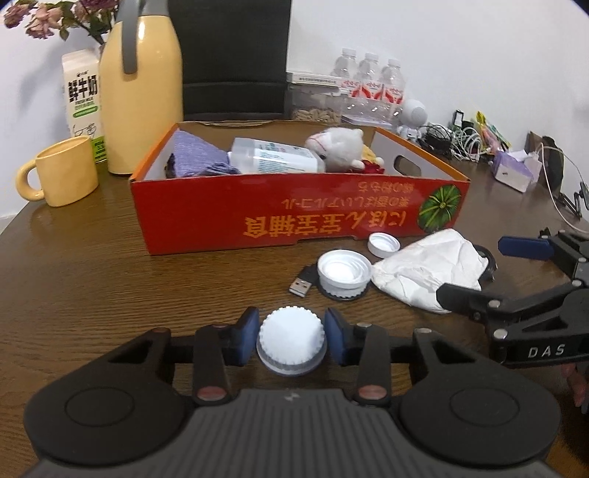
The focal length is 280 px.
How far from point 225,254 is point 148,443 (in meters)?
0.192

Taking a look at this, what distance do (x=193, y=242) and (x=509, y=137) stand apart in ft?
3.779

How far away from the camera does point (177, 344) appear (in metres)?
0.091

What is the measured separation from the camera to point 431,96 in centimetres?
63.9

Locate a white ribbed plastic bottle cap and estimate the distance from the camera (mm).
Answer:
(292, 344), 133 mm

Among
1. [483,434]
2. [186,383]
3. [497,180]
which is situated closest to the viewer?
[483,434]

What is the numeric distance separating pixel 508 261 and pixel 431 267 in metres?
0.151

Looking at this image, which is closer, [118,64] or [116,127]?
[118,64]

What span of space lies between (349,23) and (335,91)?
9.80 inches

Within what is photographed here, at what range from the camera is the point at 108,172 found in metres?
0.368

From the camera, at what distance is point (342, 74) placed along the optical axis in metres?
0.544

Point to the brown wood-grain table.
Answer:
(92, 294)

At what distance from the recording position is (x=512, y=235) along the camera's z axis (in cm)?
31.2

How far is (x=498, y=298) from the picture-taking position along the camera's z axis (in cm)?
11.9

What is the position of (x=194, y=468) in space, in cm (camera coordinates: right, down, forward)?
(-1.8, 4.0, 3.5)

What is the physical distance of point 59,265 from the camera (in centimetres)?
19.1

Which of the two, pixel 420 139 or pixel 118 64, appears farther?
pixel 420 139

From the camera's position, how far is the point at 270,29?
1.275 ft

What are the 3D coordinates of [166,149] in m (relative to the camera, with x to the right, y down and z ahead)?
(-0.141, -0.108, 0.271)
